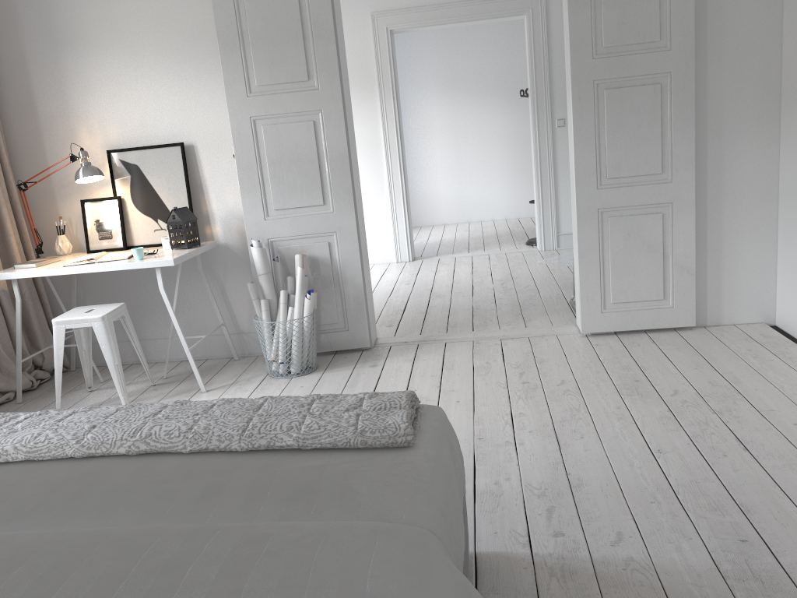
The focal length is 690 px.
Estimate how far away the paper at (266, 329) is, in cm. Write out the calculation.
Edges: (264, 298), (270, 360)
Actual size ≈ 36.7 cm
Size in the image = √((270 − 264)² + (360 − 298)²) = 62 px
Depth = focal length × actual size ÷ size in the image = 690 × 36.7 ÷ 62 = 408.4 cm
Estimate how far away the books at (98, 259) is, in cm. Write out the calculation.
Edges: (66, 263), (132, 256)
Actual size ≈ 38.0 cm
Size in the image = √((132 − 66)² + (263 − 256)²) = 66 px
Depth = focal length × actual size ÷ size in the image = 690 × 38.0 ÷ 66 = 397.3 cm
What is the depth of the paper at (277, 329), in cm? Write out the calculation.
Edges: (278, 303), (274, 362)
Actual size ≈ 35.1 cm
Size in the image = √((278 − 274)² + (362 − 303)²) = 59 px
Depth = focal length × actual size ÷ size in the image = 690 × 35.1 ÷ 59 = 410.5 cm
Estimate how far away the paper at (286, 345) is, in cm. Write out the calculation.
Edges: (288, 307), (282, 375)
Actual size ≈ 40.4 cm
Size in the image = √((288 − 282)² + (375 − 307)²) = 68 px
Depth = focal length × actual size ÷ size in the image = 690 × 40.4 ÷ 68 = 409.9 cm
